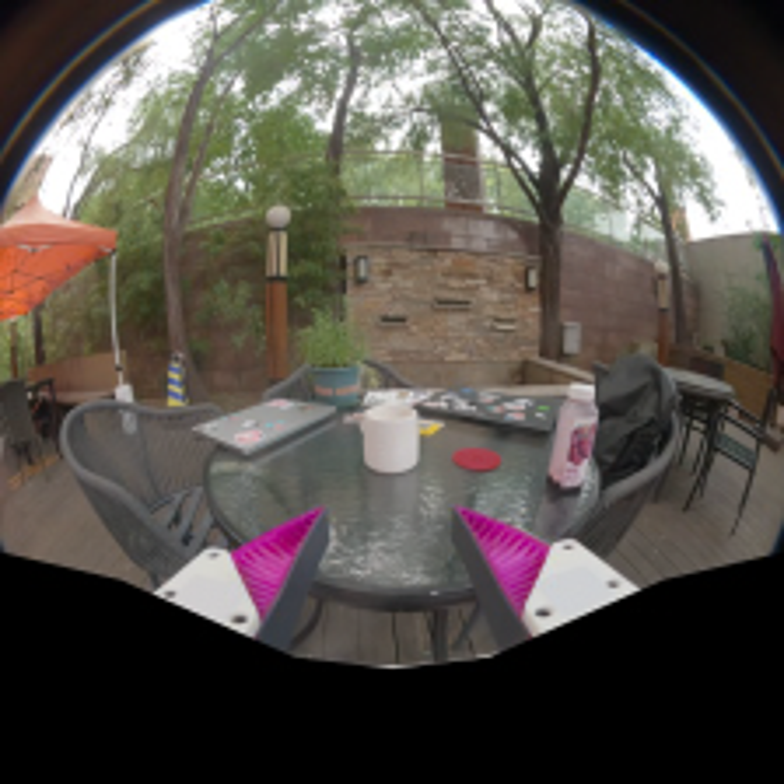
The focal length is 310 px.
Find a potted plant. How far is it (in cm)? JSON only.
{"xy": [334, 348], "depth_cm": 82.0}
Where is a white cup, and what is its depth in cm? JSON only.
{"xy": [390, 435], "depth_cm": 48.1}
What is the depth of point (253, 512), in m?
0.361
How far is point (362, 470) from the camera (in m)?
0.498
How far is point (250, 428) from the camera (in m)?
0.614
